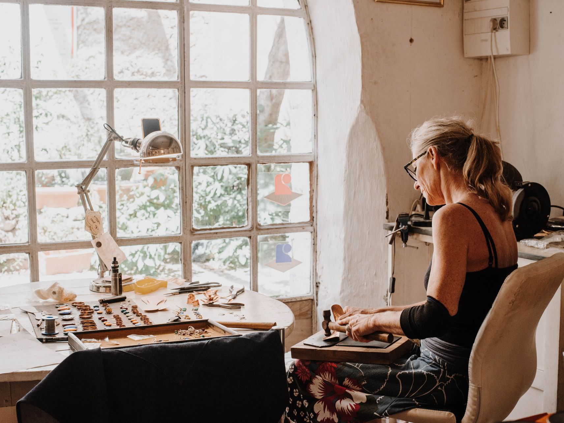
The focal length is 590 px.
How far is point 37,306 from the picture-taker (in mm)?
2425

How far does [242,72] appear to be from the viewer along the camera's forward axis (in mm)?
3584

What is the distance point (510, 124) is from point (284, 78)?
1.38 meters

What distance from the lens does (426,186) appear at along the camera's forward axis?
6.92 feet

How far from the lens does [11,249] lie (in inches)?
127

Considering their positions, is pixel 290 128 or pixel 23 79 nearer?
pixel 23 79

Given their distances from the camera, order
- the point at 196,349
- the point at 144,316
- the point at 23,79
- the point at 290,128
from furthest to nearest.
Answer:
the point at 290,128 → the point at 23,79 → the point at 144,316 → the point at 196,349

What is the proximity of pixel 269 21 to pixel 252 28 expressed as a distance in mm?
124

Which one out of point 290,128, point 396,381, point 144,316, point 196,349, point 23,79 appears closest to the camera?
point 196,349

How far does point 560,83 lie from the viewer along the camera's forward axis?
10.2 ft

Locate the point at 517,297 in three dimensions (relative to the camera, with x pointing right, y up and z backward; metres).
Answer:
(0.67, -0.24, -1.67)

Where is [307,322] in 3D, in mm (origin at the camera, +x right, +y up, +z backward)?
(170, -735, -3911)

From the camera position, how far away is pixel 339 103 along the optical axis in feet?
11.6

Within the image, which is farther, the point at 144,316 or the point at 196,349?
the point at 144,316

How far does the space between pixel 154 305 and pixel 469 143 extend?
1356 millimetres

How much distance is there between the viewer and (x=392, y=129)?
11.2ft

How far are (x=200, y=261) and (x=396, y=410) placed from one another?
1994 mm

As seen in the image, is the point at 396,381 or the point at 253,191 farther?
the point at 253,191

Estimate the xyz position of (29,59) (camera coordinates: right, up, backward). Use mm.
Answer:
(-1330, 802, -3160)

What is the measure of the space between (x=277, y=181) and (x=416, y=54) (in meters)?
1.13

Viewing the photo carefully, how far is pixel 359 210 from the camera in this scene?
11.6 ft

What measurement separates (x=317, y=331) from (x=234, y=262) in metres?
0.73

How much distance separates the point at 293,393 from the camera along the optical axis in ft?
6.77
